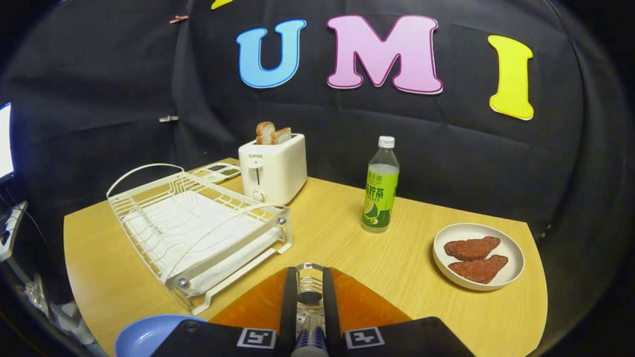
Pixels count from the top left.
Question: Say which is more distant from the camera: the orange mat at (362, 308) or the green-labelled drink bottle at (381, 186). Format: JSON
Answer: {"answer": "green-labelled drink bottle"}

Question: Which is at a greater distance from the camera, the wooden table at (348, 238) or the spot at (241, 109)? Format: JSON
Answer: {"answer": "spot at (241, 109)"}

Question: camera distance: the spot at (177, 145) less than the spot at (137, 224)? Format: JSON
Answer: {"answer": false}

